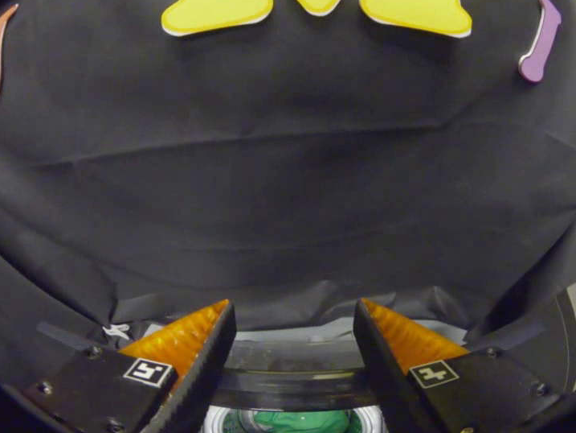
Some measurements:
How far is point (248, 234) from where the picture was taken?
509 mm.
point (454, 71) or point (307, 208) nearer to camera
Point (454, 71).
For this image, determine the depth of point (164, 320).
872 mm.
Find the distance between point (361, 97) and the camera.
292 mm.
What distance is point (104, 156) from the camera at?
317 mm.
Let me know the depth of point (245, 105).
291 mm.
